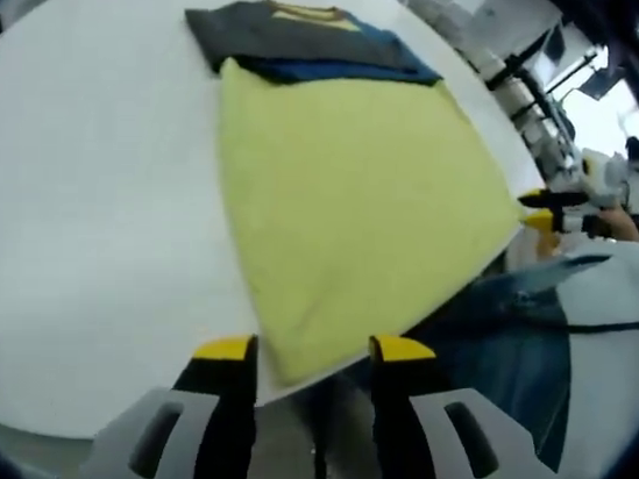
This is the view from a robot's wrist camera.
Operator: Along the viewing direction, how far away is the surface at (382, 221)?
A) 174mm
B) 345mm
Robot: A
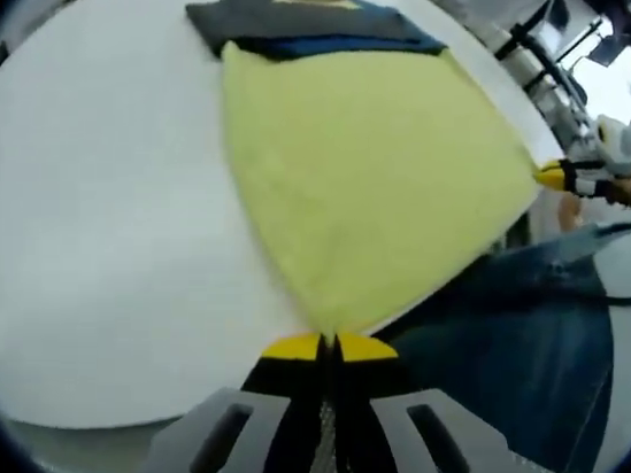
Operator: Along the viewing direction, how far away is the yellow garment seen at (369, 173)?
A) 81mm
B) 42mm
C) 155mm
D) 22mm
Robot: C
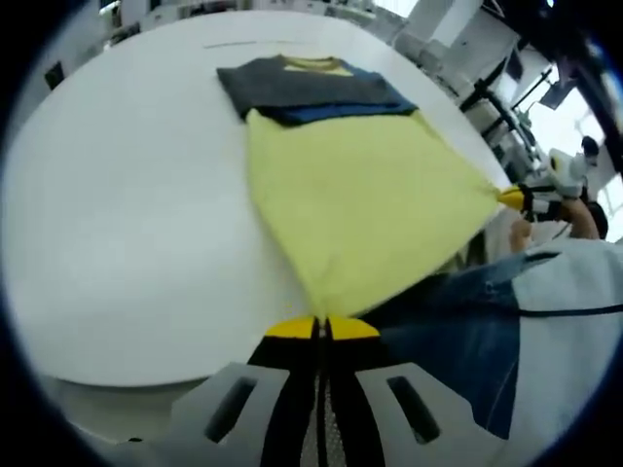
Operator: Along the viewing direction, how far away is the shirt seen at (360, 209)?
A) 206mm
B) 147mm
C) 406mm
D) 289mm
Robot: A
